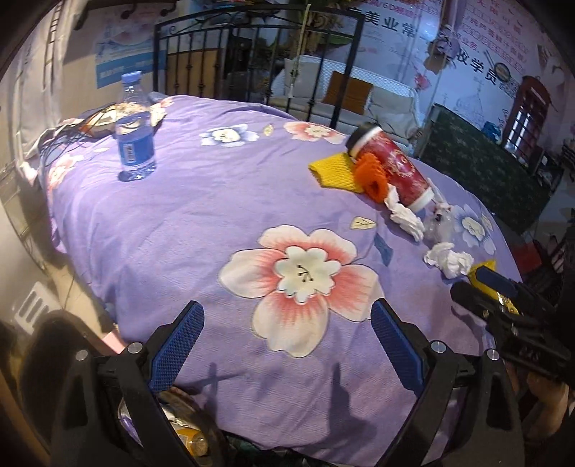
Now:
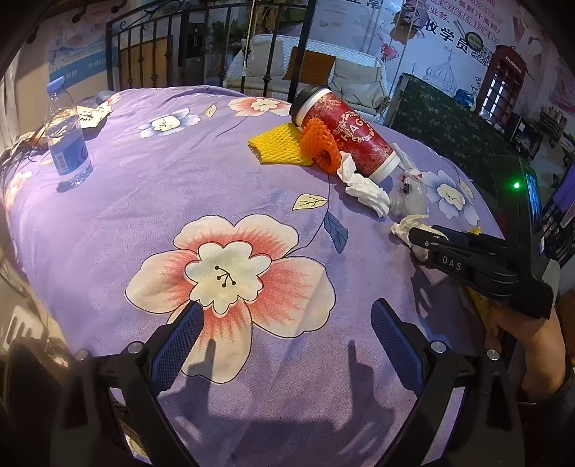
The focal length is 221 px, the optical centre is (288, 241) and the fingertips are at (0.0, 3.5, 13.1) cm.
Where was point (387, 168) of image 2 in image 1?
[423, 201]
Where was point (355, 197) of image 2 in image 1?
[397, 223]
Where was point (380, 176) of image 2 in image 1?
[417, 207]
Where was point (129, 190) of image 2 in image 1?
[205, 192]
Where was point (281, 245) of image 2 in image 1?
[347, 255]
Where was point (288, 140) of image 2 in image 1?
[343, 169]
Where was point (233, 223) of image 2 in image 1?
[307, 234]
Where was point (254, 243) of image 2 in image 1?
[329, 250]
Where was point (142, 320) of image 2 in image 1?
[232, 303]
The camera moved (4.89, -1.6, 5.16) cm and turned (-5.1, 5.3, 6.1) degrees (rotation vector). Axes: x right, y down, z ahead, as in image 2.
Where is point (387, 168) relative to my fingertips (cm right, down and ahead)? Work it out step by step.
Same point in image 1: (423, 201)
Lens distortion: too large to triangulate
Depth ≈ 28.5 cm
Right of the camera ≈ 14.4 cm
Down from the camera ≈ -10.6 cm
Offset = (right, down, depth) − fingertips = (14.4, -10.6, 28.5) − (0.0, 3.5, 13.1) = (14.4, -14.1, 15.4) cm
Would the fingertips close on that exact spot? no
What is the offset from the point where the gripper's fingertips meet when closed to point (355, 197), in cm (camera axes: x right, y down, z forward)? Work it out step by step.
Same point in image 1: (397, 223)
Lens distortion: too large to triangulate
Depth ≈ 28.3 cm
Right of the camera ≈ 8.9 cm
Down from the camera ≈ -5.9 cm
Offset = (right, down, depth) − fingertips = (8.9, -5.9, 28.3) − (0.0, 3.5, 13.1) = (8.9, -9.4, 15.2) cm
Would the fingertips close on that exact spot? no
